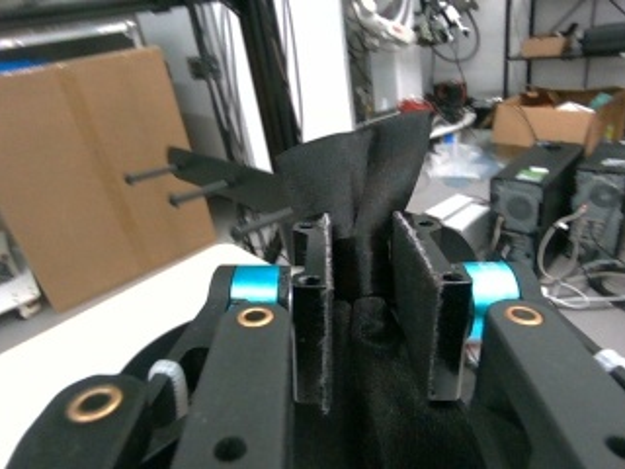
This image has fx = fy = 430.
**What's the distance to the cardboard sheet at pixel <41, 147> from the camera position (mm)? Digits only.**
1496

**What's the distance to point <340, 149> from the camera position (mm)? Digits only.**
107

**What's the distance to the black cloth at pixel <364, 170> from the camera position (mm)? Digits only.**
110

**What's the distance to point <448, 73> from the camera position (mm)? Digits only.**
3115

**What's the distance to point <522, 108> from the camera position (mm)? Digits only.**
2220

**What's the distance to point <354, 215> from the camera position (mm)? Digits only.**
110

